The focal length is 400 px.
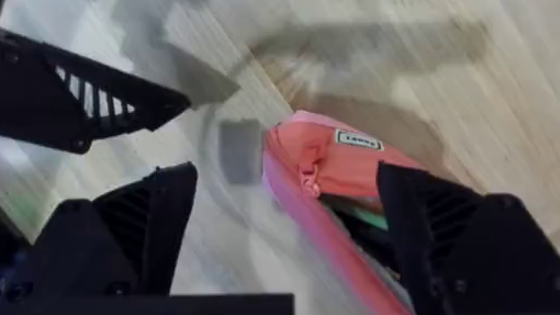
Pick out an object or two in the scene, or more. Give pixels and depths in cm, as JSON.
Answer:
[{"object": "bag", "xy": [339, 192], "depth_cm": 25.7}]

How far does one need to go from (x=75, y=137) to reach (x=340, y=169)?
0.160 metres

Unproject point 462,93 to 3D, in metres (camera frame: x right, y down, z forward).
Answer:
(0.150, -0.052, 0.327)

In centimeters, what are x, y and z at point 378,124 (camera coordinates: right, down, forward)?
(8.3, -2.8, 34.0)

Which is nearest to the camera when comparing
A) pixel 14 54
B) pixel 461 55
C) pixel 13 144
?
pixel 14 54

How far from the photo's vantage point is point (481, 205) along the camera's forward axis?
122 mm

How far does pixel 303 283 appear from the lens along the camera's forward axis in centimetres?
38.2

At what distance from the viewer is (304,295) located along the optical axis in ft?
1.263

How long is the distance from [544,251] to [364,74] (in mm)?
245

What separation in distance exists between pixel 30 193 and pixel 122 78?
9.91 inches

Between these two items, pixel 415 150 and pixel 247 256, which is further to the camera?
pixel 247 256

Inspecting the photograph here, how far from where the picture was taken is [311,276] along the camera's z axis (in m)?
0.379

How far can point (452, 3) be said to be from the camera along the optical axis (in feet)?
1.023

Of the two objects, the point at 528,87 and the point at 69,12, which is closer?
the point at 528,87

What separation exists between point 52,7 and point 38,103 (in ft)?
0.698

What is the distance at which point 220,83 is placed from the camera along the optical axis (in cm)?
34.5

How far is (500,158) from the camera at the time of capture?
336 mm

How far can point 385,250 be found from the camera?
328 mm
